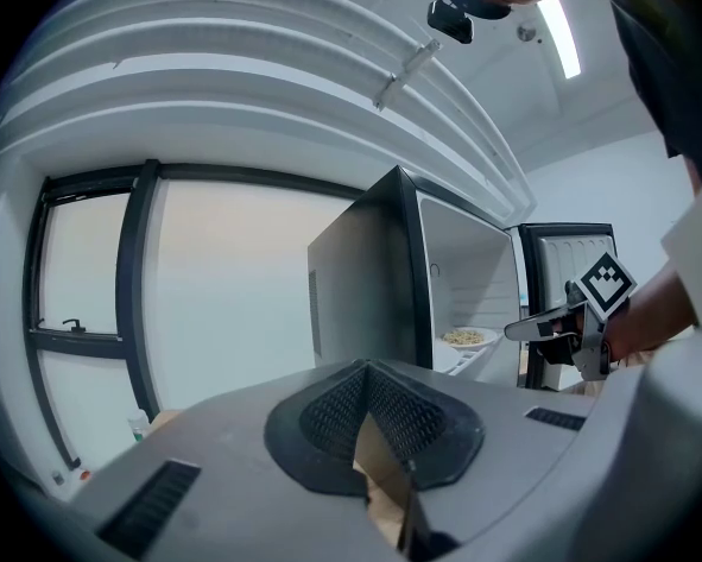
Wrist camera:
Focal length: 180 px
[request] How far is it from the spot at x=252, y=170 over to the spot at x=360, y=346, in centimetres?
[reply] 105.5 cm
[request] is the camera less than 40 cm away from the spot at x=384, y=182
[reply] yes
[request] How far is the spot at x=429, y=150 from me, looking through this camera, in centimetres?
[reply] 99.3 cm
